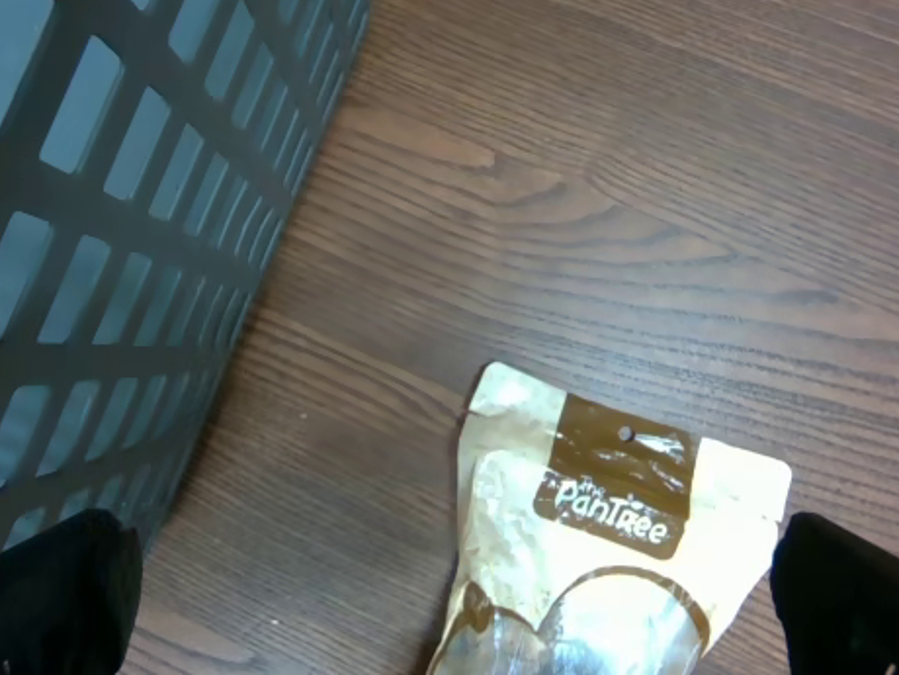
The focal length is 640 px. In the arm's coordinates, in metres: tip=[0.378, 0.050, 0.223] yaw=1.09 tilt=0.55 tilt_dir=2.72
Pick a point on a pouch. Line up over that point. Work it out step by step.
Pouch: at (628, 488)
Spot straight below the gripper: (448, 435)
Gap right in the image ≈ 0.087 m
Gap up in the image ≈ -0.022 m
Image right, in the arm's axes = (cos(yaw), sin(yaw)) = (cos(1.09), sin(1.09)) = (0.462, 0.887)
Image up, in the arm's axes = (-sin(yaw), cos(yaw)) = (-0.887, 0.462)
Move = gap right · image right + gap up · image up = 0.087 · (0.462, 0.887) + (-0.022) · (-0.887, 0.462) = (0.060, 0.067) m
Goal = tip + move = (0.378, 0.050) + (0.060, 0.067) = (0.438, 0.117) m
Distance to move = √(0.060² + 0.067²) = 0.090 m
Already lined up (within 0.02 m)? 0.090 ≥ 0.02, so no
